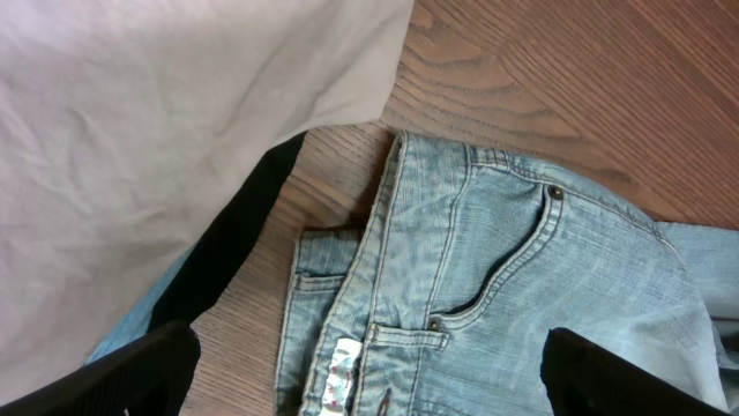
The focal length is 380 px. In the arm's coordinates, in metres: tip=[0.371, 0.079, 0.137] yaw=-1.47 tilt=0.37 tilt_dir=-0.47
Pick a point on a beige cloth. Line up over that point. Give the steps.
Beige cloth: at (150, 116)
Where the gripper would land: (322, 232)
Gap right in the image ≈ -0.081 m
Gap up in the image ≈ 0.064 m
Image right, in the arm's axes = (cos(yaw), sin(yaw)) = (cos(-1.47), sin(-1.47)) = (0.101, -0.995)
Image up, in the arm's axes = (-sin(yaw), cos(yaw)) = (0.995, 0.101)
Move = gap right × image right + gap up × image up = -0.081 × (0.101, -0.995) + 0.064 × (0.995, 0.101) = (0.055, 0.087) m
New position = tip + move = (0.371, 0.079) + (0.055, 0.087) = (0.426, 0.166) m
Distance to move = √(0.055² + 0.087²) = 0.103 m
Lined up to begin with (within 0.02 m)? 0.103 ≥ 0.02, so no
